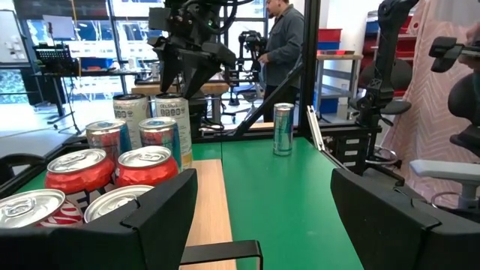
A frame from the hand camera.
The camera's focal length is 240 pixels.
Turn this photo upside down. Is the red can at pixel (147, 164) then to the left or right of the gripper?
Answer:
Right.
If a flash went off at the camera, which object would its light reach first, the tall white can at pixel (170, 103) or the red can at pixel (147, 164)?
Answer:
The red can.
